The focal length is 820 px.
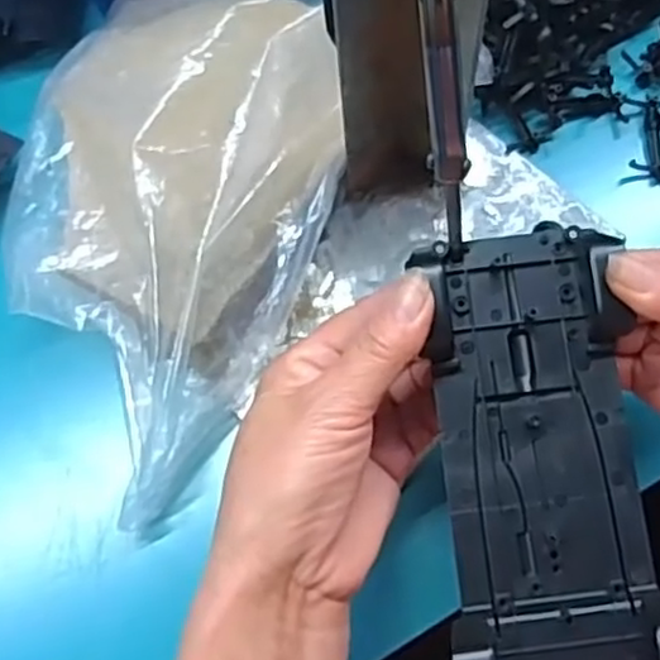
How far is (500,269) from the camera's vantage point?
1.023 feet

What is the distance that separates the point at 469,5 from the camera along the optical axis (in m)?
0.285

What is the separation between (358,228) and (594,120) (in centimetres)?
14.9

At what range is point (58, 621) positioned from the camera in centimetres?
37.9

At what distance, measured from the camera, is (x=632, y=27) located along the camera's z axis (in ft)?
1.418

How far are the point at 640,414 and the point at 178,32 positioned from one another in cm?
28.3

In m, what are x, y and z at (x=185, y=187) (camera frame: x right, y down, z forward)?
(-0.069, -0.069, 0.390)

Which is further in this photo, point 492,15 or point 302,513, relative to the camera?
point 492,15

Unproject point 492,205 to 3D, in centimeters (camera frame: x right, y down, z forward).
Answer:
(8.4, -6.5, 41.5)

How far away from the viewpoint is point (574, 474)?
301 mm

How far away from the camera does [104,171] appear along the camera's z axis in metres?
0.382

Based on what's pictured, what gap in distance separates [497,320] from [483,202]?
124mm

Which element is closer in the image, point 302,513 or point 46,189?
point 302,513

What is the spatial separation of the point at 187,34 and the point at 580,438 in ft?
0.854

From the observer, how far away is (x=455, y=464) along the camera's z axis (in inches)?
12.00

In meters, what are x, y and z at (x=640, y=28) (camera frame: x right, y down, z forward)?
(0.176, -0.170, 0.435)

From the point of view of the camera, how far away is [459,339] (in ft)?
1.013

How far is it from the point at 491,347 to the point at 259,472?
0.314 ft

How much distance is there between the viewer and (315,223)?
38.4cm

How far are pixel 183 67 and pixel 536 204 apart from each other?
0.621 ft
